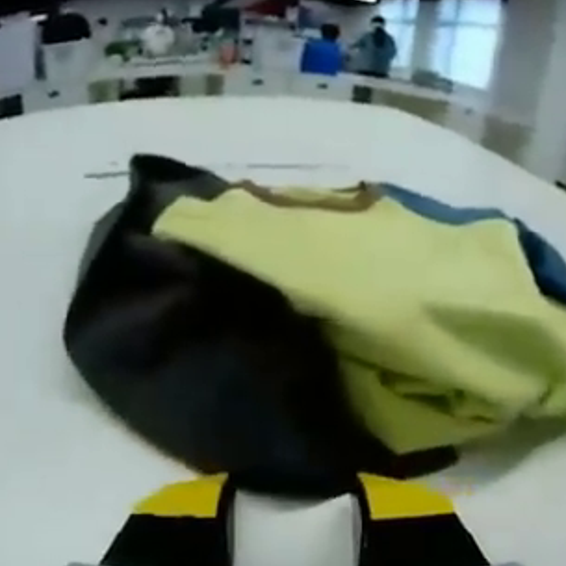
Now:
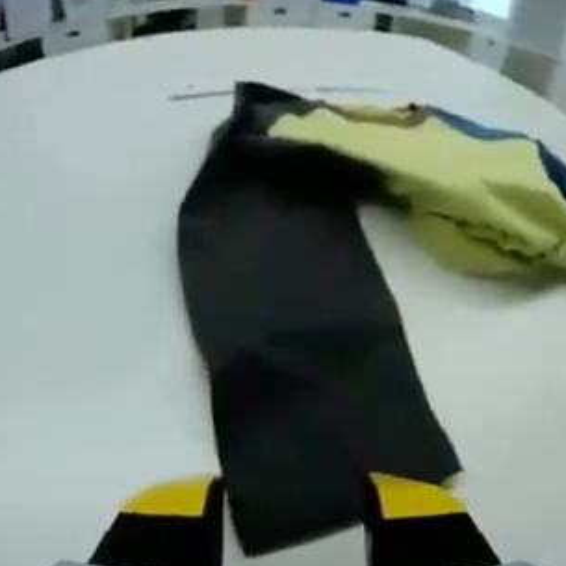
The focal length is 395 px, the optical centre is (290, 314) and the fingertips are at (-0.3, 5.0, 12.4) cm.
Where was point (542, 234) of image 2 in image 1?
[521, 385]
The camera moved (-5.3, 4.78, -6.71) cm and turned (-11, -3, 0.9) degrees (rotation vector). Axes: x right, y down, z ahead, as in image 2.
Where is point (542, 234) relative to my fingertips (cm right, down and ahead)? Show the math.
Match in image 1: (521, 385)
Lens distortion: too large to triangulate
Estimated depth: about 19.4 cm
Right of the camera: about 14.9 cm
Down from the camera: about -4.7 cm
Offset = (right, down, depth) - fingertips = (14.9, -4.7, 19.4) - (-0.3, 5.0, 12.4) = (15.2, -9.7, 7.0) cm
Between the fingers? no
